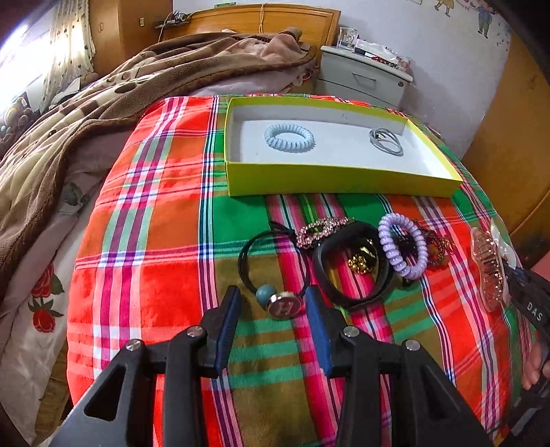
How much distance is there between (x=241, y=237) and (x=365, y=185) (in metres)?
0.118

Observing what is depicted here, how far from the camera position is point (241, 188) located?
0.163m

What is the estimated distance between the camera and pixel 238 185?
0.522ft

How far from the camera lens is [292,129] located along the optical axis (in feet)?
0.740

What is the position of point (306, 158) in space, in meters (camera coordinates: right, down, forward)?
(0.035, -0.079, 0.202)

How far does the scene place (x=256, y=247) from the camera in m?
0.144

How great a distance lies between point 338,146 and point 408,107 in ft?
3.420

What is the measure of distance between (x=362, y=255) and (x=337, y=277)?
0.023 m

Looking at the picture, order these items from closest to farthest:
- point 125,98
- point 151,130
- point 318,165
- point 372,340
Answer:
point 372,340 < point 318,165 < point 151,130 < point 125,98

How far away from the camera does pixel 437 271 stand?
0.143 m

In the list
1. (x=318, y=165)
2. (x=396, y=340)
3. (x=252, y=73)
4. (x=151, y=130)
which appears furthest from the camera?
(x=252, y=73)

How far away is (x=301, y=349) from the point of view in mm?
109

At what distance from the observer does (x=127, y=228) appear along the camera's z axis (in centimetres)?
14.1

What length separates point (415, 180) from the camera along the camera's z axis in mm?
169

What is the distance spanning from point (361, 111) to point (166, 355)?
0.338 meters

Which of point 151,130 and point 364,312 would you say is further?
point 151,130

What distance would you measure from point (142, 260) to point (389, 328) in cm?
17.6

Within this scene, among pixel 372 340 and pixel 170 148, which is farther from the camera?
pixel 170 148

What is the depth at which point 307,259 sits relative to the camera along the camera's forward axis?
140 millimetres

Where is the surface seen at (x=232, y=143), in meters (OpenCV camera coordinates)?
(-0.041, -0.096, 0.201)

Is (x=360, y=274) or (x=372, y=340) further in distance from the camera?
(x=360, y=274)

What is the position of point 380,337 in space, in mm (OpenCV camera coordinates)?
(71, 66, 114)

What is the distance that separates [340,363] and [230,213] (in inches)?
5.02
